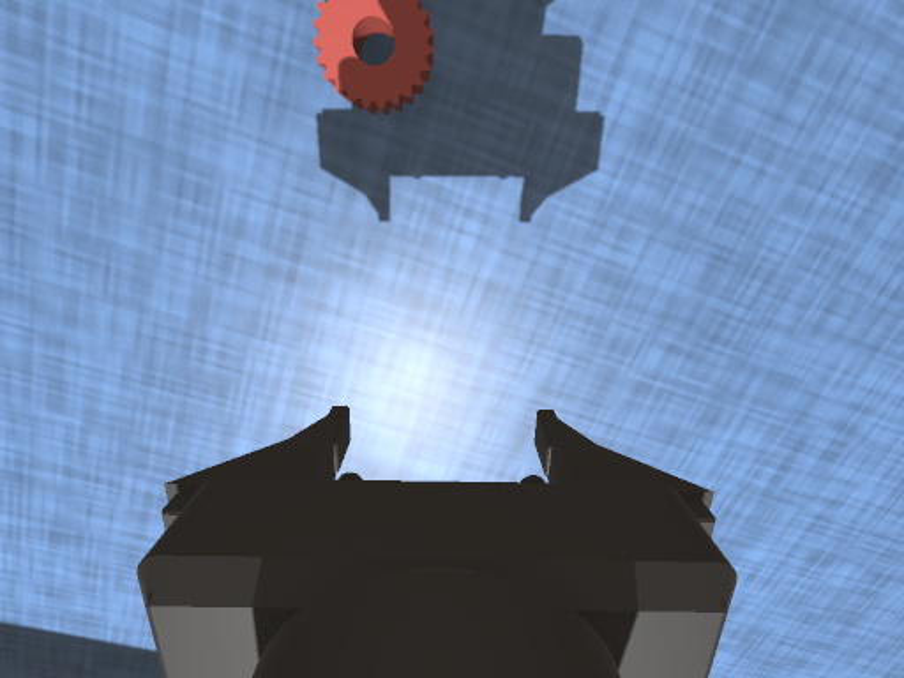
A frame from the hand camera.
### Give me the fingertip distance to the gear. Report lengths in centimetres.
14.2cm

### What's the approach distance from the fingertips to pixel (x=177, y=362) in centimetres?
9.3cm

### If I wanted my jaws lined up with pixel (x=265, y=322), how far would I slide sideways in centimetres?
Left: 8.8cm

### how far is pixel (x=177, y=362) off the gripper centerline, left or right in centimetres?
Left: 13.5cm

### What's the image-vertical offset of pixel (x=265, y=322) from the gripper's line in the wrist camera in centimetres?
Up: 0.3cm

### Could you tell me the side and height adjustment to line the gripper up with pixel (x=775, y=6) in centimetres?
Right: 13.5cm, then up: 13.6cm

